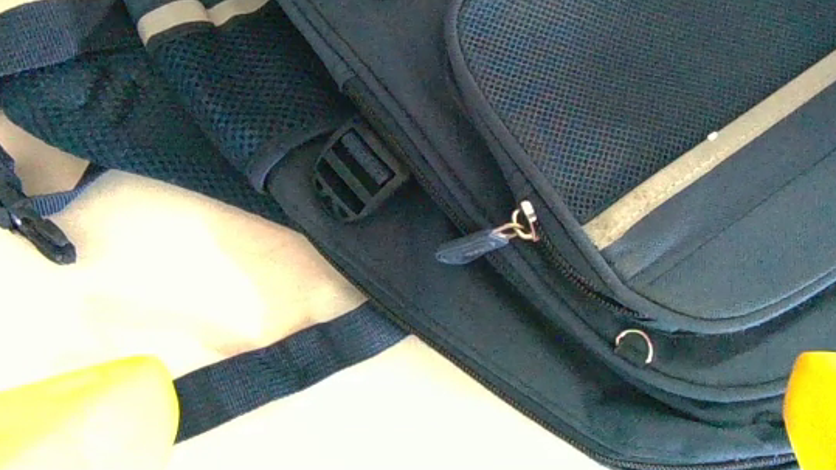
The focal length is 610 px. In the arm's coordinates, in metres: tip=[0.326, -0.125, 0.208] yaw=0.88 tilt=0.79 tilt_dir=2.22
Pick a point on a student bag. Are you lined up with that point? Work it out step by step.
Student bag: pixel (670, 69)
Spot straight below the gripper: (384, 371)
Offset right in the image: about 0.089 m
Offset up in the image: about 0.102 m
Image right, in the arm's axes = (cos(yaw), sin(yaw)) = (cos(0.88), sin(0.88)) = (0.637, 0.771)
Image up, in the arm's axes = (-sin(yaw), cos(yaw)) = (-0.771, 0.637)
Move = offset right * image right + offset up * image up = 0.089 * (0.637, 0.771) + 0.102 * (-0.771, 0.637) = (-0.022, 0.134) m
Goal = tip + move = (0.326, -0.125) + (-0.022, 0.134) = (0.304, 0.009) m
Distance to move = sqrt((-0.022)^2 + 0.134^2) = 0.136 m
Lined up (within 0.02 m)? 0.136 >= 0.02, so no
